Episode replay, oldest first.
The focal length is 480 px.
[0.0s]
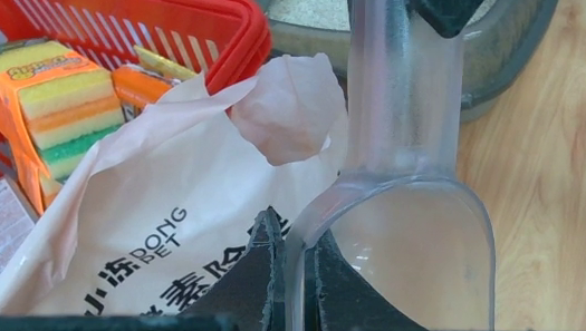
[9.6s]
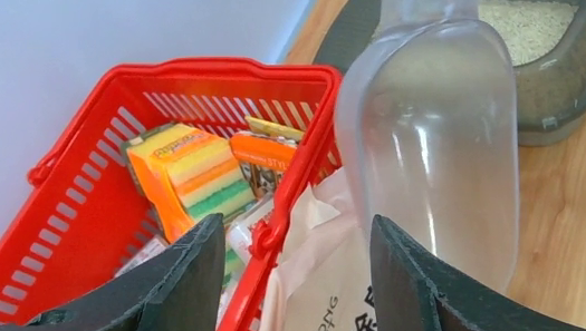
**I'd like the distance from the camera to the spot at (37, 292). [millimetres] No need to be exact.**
around 495 millimeters

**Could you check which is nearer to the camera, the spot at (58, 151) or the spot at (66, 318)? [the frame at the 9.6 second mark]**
the spot at (66, 318)

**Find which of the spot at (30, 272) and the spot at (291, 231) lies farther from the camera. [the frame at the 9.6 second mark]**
the spot at (30, 272)

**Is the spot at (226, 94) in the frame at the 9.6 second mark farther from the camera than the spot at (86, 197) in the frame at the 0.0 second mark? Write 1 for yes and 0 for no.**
1

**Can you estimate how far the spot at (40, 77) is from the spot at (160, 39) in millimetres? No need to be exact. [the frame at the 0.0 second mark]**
around 100 millimeters

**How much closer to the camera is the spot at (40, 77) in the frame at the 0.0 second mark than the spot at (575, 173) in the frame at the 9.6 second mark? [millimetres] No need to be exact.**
111 millimeters

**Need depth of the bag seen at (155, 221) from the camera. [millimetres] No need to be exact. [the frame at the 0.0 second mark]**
around 219 millimeters

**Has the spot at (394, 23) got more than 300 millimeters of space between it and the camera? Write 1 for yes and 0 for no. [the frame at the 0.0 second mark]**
0

